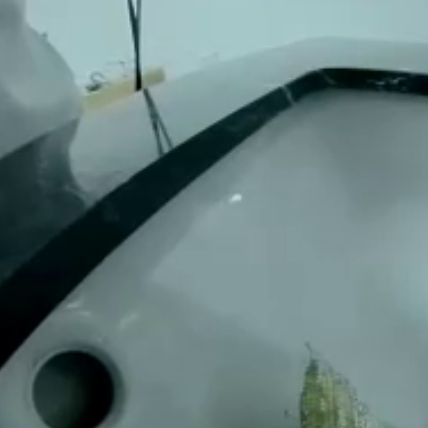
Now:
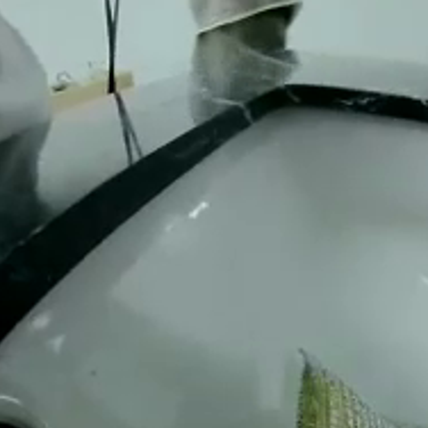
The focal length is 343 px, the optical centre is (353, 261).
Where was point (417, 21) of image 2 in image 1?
out of view
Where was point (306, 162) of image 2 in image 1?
[344, 141]
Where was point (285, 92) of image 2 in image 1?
[320, 74]
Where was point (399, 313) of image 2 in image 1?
out of view
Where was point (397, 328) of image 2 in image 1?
out of view
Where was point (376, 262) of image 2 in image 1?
[413, 233]
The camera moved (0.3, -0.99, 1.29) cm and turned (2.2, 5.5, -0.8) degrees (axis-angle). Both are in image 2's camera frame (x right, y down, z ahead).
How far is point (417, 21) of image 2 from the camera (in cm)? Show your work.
Match in image 1: out of view, so can't triangulate
Estimated depth ≈ 163.4 cm
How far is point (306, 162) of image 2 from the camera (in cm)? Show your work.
Match in image 1: (344, 141)
Lens distortion: small
Corrected for the turn = (344, 141) rotated by (-2.2, -5.5, 0.8) degrees = (313, 154)
Shift in y = 154 − 162 = -8 px, too small to triangulate
Estimated depth ≈ 20.3 cm
